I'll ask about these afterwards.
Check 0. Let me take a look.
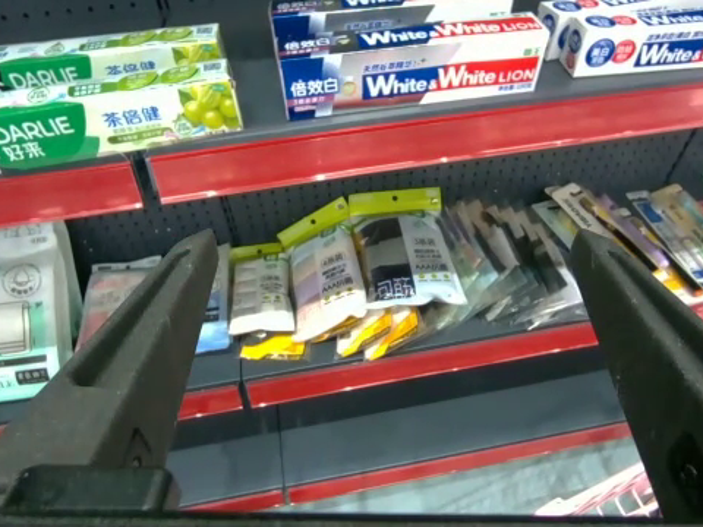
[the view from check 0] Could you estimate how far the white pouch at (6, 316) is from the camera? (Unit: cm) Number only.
69.0

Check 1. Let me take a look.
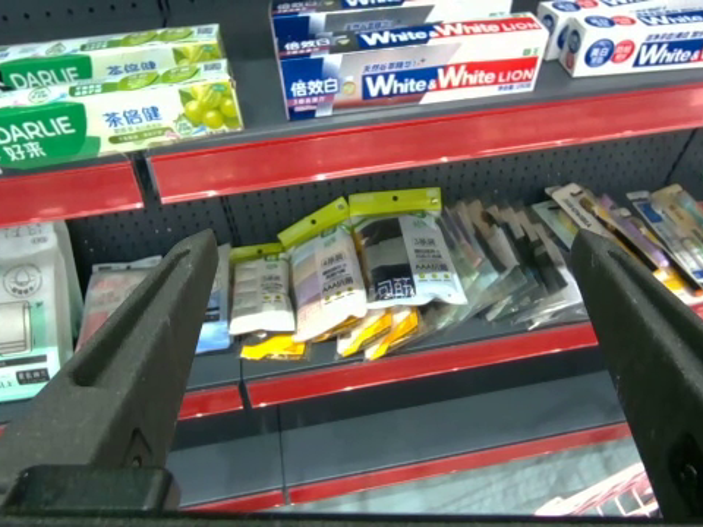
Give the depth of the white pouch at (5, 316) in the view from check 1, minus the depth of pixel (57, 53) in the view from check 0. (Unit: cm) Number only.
27.7

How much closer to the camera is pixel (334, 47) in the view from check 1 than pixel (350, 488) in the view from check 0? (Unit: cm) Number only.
60.3

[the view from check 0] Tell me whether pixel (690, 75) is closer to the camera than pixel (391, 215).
yes

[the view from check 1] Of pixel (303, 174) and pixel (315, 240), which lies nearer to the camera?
pixel (303, 174)

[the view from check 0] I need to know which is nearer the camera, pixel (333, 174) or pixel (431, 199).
pixel (333, 174)

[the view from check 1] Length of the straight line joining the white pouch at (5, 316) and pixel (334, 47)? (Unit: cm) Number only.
62.3

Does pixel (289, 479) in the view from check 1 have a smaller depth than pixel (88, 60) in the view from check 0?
no

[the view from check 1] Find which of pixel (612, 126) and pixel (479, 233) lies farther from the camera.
pixel (479, 233)

